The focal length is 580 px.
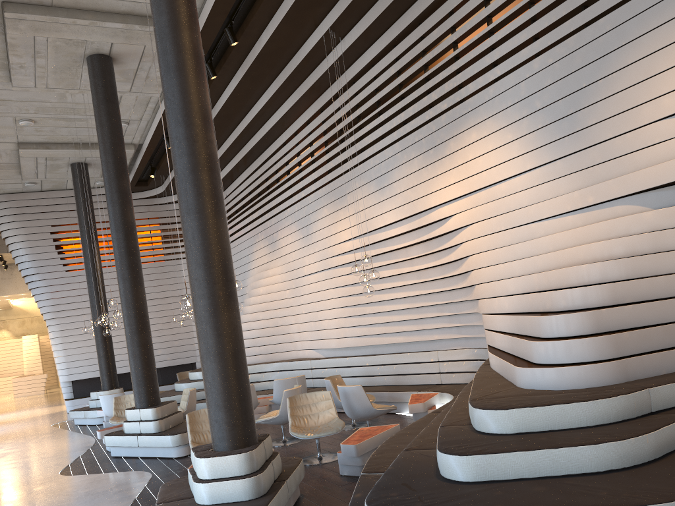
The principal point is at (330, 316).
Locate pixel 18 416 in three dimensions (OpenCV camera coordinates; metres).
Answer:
(-9.52, 3.05, 17.70)

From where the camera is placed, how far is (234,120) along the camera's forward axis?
453 inches

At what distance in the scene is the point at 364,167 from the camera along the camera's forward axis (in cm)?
885

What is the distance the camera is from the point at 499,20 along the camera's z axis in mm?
6157

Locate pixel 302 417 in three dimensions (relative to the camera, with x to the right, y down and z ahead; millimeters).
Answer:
(-341, 1244, 7118)

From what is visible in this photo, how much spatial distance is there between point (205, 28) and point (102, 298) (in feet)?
23.9

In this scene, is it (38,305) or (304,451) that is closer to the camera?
(304,451)

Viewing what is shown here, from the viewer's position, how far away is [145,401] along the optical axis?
8.60 m

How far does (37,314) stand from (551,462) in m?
36.1

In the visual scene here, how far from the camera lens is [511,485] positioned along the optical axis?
10.9ft

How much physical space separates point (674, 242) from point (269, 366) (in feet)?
27.3

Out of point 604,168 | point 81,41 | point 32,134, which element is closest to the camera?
point 604,168

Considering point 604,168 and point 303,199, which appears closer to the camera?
point 604,168

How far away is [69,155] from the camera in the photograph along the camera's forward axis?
12.9 m

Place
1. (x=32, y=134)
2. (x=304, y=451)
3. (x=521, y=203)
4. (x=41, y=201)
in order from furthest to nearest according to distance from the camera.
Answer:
(x=41, y=201) → (x=32, y=134) → (x=304, y=451) → (x=521, y=203)

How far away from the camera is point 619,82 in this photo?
5.02 meters

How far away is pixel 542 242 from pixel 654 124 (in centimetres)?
143

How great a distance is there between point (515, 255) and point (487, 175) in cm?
103

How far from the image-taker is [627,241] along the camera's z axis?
479 cm

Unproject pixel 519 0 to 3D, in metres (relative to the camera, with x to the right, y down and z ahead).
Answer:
(2.71, -4.52, 8.33)

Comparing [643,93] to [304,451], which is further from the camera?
[304,451]

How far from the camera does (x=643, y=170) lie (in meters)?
4.84

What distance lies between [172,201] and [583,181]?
44.0 feet
